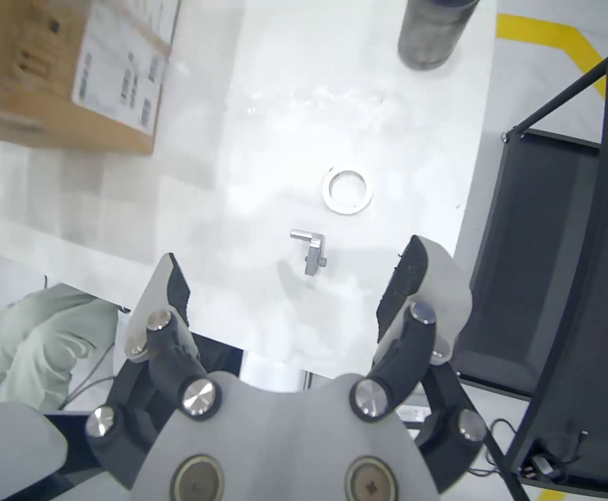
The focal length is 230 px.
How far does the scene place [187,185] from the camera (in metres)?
0.285

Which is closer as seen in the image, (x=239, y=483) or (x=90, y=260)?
(x=239, y=483)

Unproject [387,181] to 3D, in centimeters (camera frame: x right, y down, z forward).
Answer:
(9.3, -6.1, 22.2)

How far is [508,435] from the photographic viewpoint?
0.674 metres

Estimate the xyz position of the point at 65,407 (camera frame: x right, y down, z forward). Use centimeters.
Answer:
(-62.0, 45.0, 55.8)

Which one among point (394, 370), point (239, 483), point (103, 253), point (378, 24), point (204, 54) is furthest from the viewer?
point (103, 253)

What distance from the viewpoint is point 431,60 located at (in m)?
0.189

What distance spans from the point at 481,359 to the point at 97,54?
107.9cm

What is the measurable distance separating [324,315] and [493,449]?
1.763 feet

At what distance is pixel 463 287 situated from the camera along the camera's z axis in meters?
0.084

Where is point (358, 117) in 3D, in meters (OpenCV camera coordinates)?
(0.066, -0.128, 0.226)

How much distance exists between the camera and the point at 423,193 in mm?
214

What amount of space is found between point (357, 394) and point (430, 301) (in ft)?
0.155

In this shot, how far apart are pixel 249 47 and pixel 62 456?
0.547 m

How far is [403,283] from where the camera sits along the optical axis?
95 mm

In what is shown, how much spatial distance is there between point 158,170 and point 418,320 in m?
0.336

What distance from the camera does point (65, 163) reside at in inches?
13.58

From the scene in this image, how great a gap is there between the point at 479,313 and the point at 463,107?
0.729 metres

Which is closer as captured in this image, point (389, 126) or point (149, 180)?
point (389, 126)

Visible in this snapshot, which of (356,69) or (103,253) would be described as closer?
(356,69)

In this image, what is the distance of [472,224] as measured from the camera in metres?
0.708

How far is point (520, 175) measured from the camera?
628mm

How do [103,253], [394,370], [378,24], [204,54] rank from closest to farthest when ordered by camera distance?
[394,370] < [378,24] < [204,54] < [103,253]
